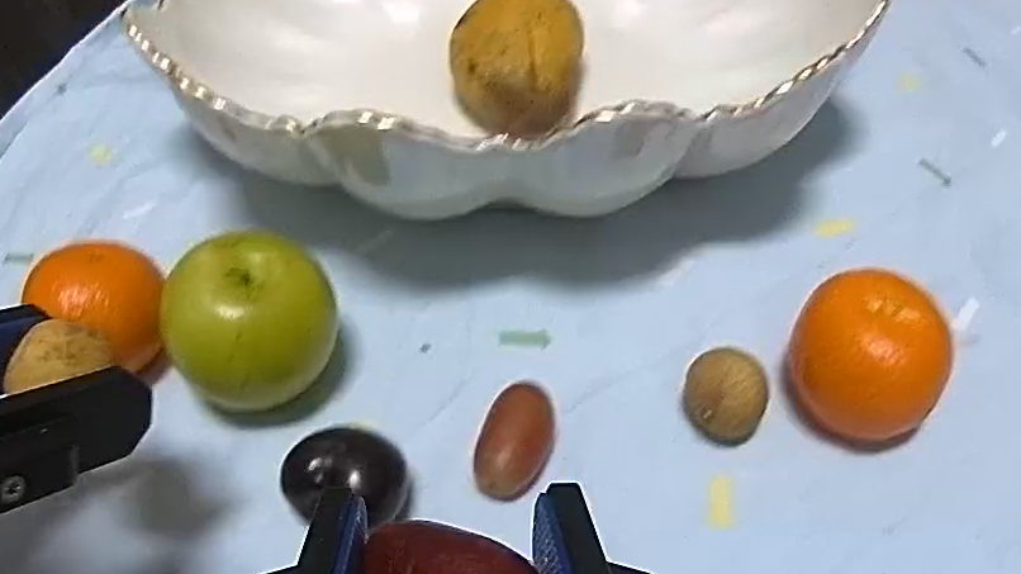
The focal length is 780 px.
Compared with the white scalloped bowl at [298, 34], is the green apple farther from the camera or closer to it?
closer
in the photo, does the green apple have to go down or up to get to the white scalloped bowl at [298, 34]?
up
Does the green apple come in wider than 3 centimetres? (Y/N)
Y
